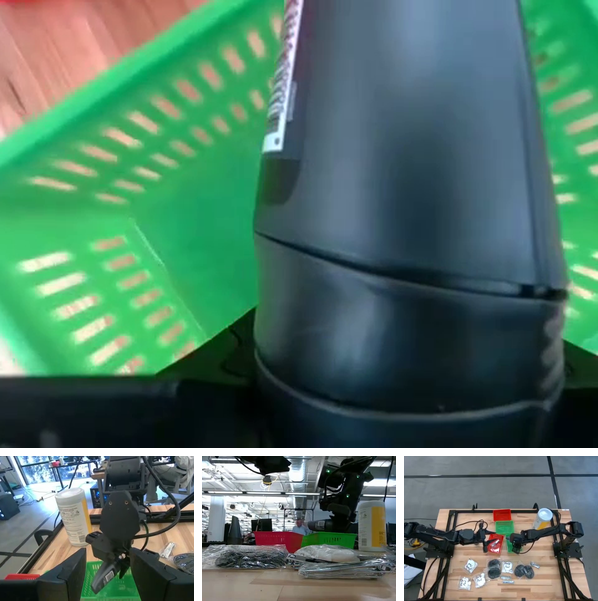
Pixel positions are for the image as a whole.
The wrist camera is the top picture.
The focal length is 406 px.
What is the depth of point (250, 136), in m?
0.14
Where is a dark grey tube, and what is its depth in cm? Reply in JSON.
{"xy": [402, 137], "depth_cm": 5.3}
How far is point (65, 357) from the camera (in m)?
0.09
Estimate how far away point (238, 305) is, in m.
0.14
